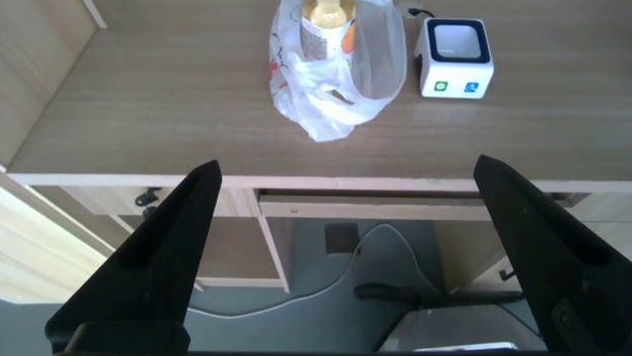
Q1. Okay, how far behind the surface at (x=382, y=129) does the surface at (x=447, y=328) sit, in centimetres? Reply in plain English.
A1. The additional distance from the camera to the surface at (x=447, y=328), beyond the surface at (x=382, y=129), is 41.3 cm.

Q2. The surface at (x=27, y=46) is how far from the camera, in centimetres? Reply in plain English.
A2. The surface at (x=27, y=46) appears at a camera distance of 48.2 cm.

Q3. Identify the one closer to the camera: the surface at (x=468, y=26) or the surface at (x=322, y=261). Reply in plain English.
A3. In the depth comparison of the surface at (x=468, y=26) and the surface at (x=322, y=261), the closer one is the surface at (x=468, y=26).

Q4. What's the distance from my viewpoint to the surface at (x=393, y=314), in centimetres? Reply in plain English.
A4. The camera sees the surface at (x=393, y=314) at a depth of 101.1 cm.

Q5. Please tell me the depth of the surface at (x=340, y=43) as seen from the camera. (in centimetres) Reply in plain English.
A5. The scene depth at the surface at (x=340, y=43) is 43.4 cm.

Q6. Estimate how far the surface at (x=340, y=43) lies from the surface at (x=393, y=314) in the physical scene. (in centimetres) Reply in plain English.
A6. The segment joining the surface at (x=393, y=314) and the surface at (x=340, y=43) has a length of 85.2 cm.

